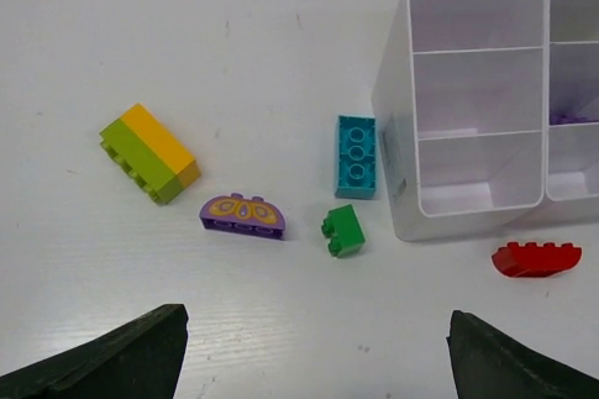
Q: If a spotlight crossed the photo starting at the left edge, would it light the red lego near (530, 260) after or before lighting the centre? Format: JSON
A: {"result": "after"}
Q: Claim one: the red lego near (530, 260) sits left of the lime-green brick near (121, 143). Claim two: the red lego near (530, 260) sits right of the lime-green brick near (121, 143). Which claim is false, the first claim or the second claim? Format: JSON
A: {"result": "the first claim"}
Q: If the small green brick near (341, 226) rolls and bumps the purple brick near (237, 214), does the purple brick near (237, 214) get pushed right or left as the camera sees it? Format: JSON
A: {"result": "left"}
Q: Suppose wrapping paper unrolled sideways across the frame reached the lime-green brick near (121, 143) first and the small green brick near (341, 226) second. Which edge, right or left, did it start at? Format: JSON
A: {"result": "left"}
